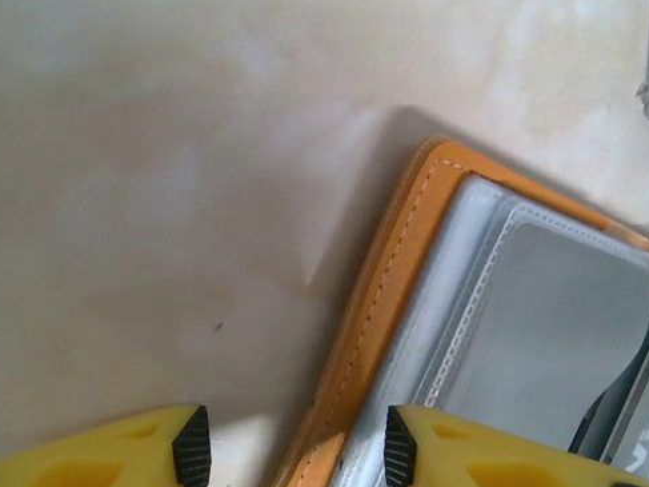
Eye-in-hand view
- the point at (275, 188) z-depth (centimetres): 8.4
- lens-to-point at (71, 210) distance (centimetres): 7.0
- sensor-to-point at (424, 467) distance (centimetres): 7.3
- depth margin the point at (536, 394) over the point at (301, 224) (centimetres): 2.6
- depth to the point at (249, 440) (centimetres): 9.7
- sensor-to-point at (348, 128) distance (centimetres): 8.7
